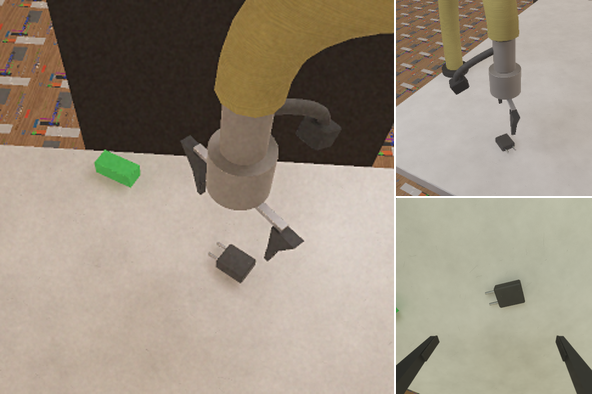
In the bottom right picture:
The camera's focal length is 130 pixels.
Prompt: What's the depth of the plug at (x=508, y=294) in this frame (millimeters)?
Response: 179

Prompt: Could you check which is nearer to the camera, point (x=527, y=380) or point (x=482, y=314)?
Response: point (x=482, y=314)

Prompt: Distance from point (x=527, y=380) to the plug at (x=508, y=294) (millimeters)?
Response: 234

